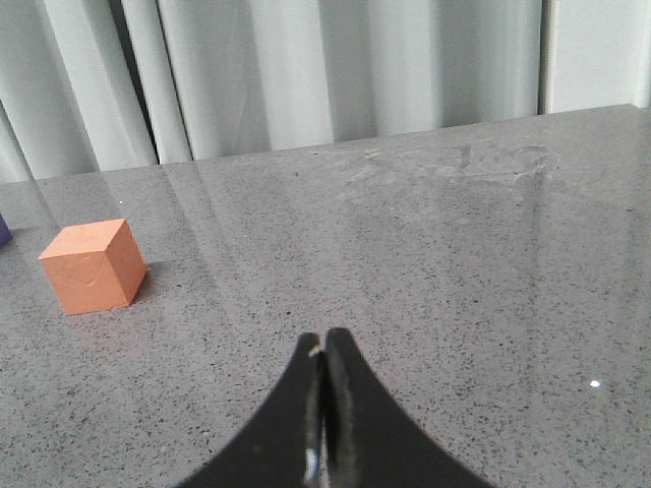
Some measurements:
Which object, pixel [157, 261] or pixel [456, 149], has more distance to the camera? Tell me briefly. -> pixel [456, 149]
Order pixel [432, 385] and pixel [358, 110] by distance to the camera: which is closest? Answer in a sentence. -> That would be pixel [432, 385].
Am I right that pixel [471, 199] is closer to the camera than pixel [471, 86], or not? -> yep
